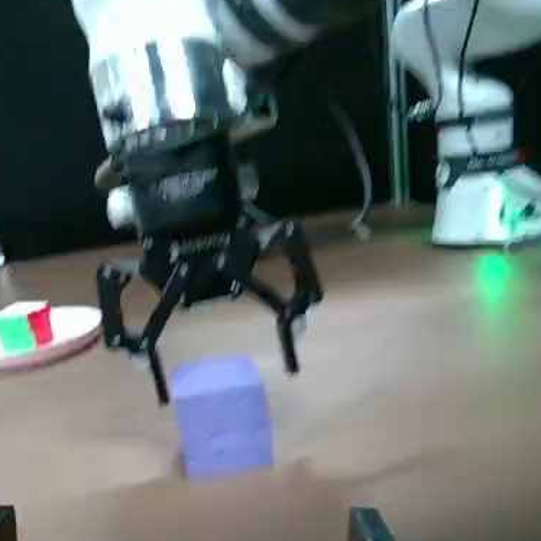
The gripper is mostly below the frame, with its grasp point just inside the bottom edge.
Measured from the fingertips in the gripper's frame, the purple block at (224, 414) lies 11 mm right, 27 mm down and 203 mm forward.
